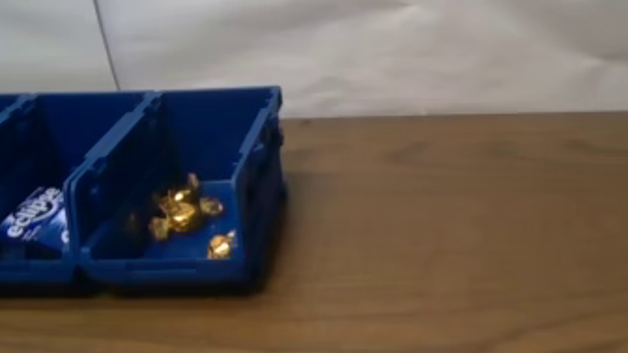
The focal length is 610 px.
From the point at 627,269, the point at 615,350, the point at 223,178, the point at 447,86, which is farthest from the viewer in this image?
the point at 447,86

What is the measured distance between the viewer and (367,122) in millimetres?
610

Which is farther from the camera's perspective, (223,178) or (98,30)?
(98,30)

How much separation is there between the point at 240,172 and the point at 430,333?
5.69 inches

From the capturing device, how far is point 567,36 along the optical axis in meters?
0.53

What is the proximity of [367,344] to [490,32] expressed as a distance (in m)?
0.32

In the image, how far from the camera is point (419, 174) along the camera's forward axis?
0.51 metres

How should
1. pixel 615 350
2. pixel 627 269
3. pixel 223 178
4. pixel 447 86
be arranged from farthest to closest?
pixel 447 86, pixel 223 178, pixel 627 269, pixel 615 350

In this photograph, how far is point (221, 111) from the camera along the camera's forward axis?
490 mm

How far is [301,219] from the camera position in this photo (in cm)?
46.3

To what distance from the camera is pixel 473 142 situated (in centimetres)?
54.8

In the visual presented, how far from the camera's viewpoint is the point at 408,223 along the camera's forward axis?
1.453 ft

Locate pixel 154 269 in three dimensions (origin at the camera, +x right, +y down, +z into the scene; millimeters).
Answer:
(-93, 56, 375)

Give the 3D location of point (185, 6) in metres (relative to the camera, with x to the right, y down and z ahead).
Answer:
(-0.110, -0.149, 0.563)

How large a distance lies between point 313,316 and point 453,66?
293mm

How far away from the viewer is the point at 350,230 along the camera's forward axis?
44.3cm

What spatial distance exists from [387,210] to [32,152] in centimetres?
27.1

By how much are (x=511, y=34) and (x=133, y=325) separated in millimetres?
387

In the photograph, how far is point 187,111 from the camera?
1.620 feet

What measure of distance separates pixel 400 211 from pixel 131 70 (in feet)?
0.99

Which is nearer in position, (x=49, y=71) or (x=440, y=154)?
(x=440, y=154)

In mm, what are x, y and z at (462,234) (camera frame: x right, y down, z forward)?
(106, 41, 423)

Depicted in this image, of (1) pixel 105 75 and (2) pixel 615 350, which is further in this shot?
(1) pixel 105 75
